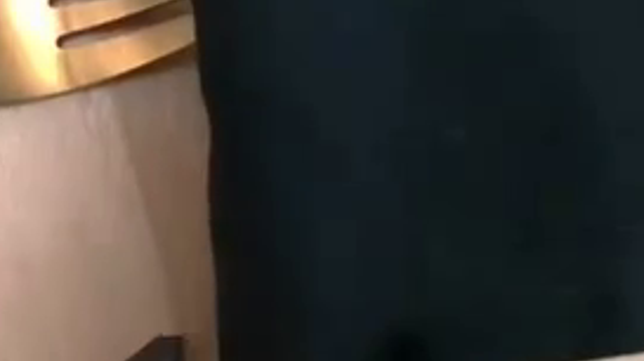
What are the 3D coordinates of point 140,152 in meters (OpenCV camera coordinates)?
(-0.025, -0.004, 0.104)

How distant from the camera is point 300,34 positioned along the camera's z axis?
0.10m

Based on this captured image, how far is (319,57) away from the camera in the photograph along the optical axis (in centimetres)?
9.8

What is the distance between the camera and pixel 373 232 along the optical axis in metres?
0.10

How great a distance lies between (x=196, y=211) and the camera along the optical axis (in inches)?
4.18

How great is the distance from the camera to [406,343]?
4.12 inches

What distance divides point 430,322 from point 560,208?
0.92 inches

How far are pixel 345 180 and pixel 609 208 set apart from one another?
3.8 cm

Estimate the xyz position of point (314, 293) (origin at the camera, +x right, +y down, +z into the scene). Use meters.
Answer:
(-0.001, 0.014, 0.097)

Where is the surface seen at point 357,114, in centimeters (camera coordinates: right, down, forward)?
(0.4, -0.8, 10.1)

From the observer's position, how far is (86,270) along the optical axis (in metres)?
0.10

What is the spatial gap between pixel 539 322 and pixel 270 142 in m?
0.04

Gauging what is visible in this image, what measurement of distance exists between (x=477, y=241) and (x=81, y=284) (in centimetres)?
5.4

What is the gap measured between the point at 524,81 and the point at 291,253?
0.130 ft

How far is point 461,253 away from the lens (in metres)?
0.11

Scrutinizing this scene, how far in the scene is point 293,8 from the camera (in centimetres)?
9.7

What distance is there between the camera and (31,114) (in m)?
0.10
